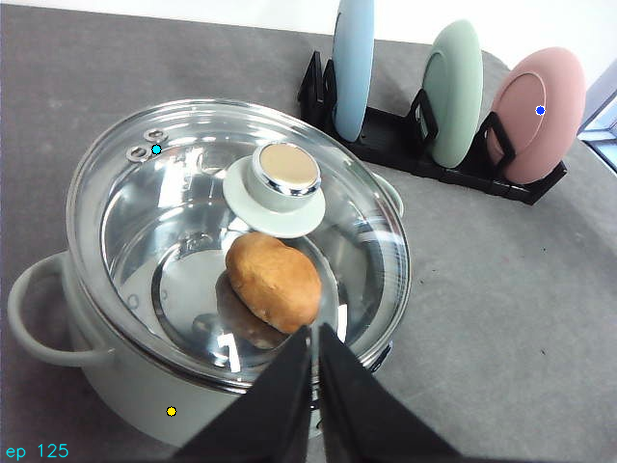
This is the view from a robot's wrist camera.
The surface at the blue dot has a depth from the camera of 62 centimeters.
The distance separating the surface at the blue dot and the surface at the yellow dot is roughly 60 centimeters.
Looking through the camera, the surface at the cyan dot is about 33 centimeters away.
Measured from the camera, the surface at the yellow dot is 27 centimeters away.
